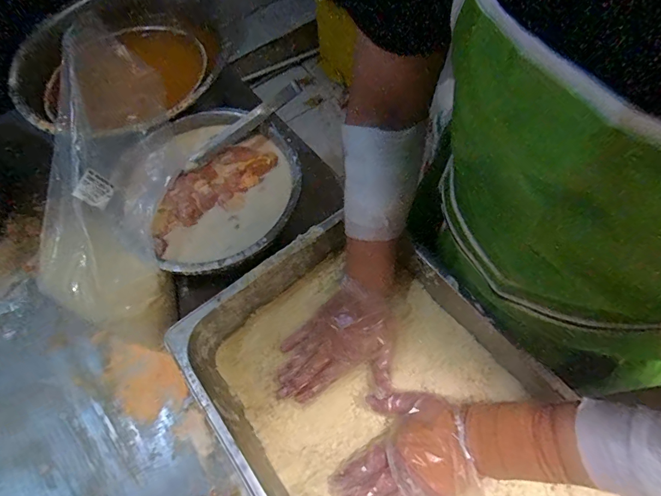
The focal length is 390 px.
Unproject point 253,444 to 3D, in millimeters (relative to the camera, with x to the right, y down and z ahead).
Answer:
(-99, 250, 494)

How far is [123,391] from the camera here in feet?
1.795

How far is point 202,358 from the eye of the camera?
0.504 meters

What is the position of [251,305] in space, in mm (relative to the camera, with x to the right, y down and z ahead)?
(-114, 82, 551)

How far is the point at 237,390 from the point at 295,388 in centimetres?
9.0

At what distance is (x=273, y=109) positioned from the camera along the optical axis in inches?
23.30

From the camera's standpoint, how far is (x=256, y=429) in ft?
1.657

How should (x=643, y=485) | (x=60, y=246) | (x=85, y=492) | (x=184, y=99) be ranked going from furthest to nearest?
(x=184, y=99)
(x=60, y=246)
(x=85, y=492)
(x=643, y=485)

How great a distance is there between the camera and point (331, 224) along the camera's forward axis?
0.541m

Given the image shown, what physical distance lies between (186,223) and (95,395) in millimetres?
282

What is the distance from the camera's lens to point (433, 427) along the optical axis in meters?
0.445

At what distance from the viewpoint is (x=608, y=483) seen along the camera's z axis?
1.128 ft

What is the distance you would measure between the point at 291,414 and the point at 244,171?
13.93 inches

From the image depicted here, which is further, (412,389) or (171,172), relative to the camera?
(171,172)

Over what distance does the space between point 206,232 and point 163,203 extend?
8.3 centimetres

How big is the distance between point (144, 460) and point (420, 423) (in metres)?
0.360

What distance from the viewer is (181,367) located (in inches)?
18.11

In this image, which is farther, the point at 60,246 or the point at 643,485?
the point at 60,246

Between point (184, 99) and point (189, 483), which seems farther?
point (184, 99)

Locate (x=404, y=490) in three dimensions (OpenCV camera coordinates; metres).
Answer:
(0.078, 0.260, 0.427)

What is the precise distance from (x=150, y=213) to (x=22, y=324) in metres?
0.288

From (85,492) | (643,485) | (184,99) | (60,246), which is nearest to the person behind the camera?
(643,485)

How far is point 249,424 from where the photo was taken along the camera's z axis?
509 millimetres
